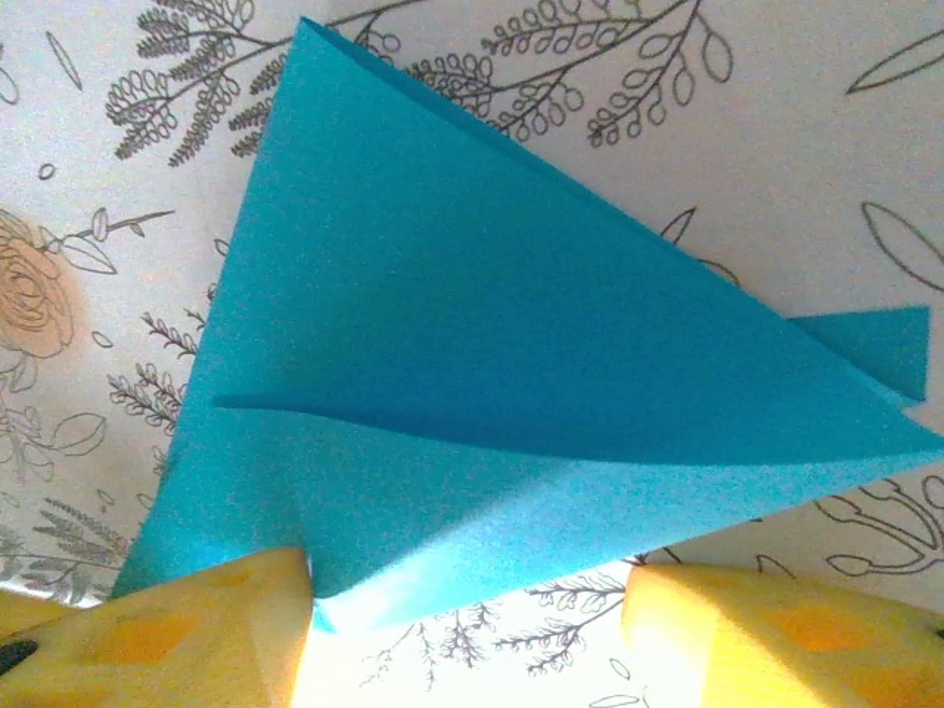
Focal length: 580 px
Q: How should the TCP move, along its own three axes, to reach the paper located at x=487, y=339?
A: right 0.0 cm, up 4.2 cm, back 0.1 cm
